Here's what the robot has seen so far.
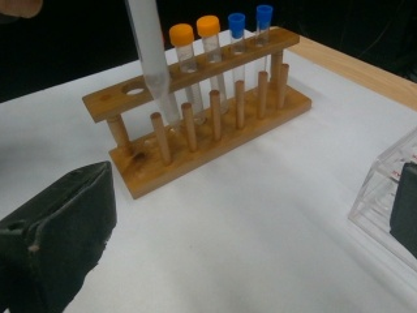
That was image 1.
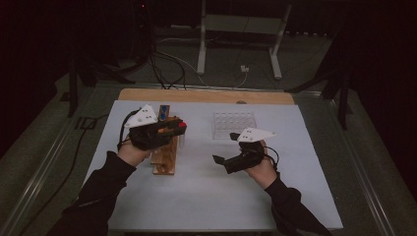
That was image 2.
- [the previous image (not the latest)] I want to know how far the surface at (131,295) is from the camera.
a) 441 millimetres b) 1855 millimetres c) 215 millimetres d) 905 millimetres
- c
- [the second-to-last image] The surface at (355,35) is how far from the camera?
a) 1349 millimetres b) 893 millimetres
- a
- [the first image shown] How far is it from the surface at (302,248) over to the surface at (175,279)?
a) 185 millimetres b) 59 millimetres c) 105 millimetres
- c
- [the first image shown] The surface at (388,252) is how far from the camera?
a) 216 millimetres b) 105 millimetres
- a
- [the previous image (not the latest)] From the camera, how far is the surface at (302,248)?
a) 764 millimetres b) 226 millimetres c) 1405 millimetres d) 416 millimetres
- b
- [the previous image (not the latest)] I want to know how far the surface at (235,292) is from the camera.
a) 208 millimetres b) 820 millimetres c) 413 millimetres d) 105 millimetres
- a
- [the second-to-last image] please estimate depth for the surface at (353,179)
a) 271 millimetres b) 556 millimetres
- a
